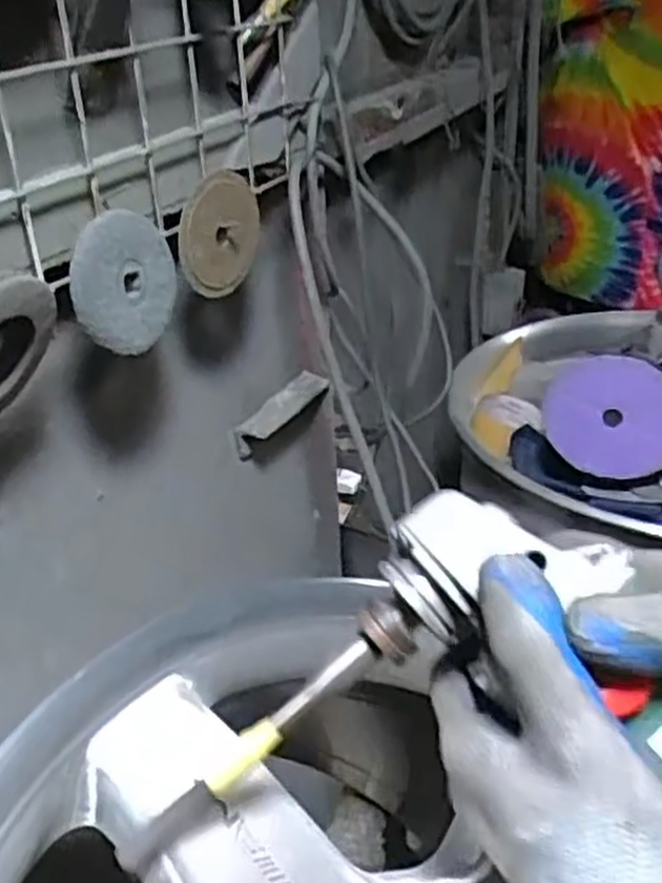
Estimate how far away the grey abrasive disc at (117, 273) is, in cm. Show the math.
Endpoints: (122, 208), (122, 355)
Real size ≈ 9.2 cm
Size in the image = 355 - 208 = 147 px
Focal length ≈ 840 px
Distance from the camera = focal length · real size / size in the image = 840 · 9.2 / 147 = 52.6 cm
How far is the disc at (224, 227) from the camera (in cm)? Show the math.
Endpoints: (218, 170), (218, 298)
Real size ≈ 9.3 cm
Size in the image = 298 - 170 = 128 px
Distance from the camera = focal length · real size / size in the image = 840 · 9.3 / 128 = 61.0 cm
